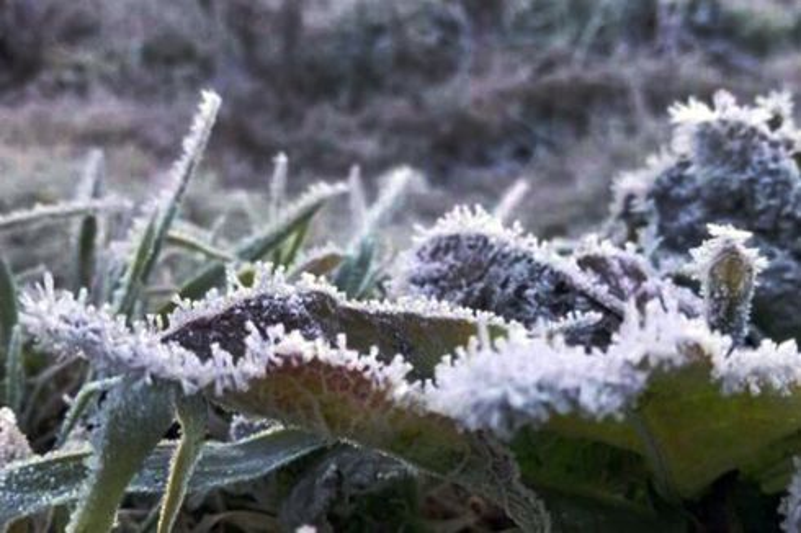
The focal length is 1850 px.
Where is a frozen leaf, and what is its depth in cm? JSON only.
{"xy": [326, 319], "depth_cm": 23.0}
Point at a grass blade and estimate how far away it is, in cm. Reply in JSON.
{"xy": [165, 208], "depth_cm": 32.4}
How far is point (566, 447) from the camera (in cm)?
23.5
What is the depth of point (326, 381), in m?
0.21
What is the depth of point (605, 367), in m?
0.19
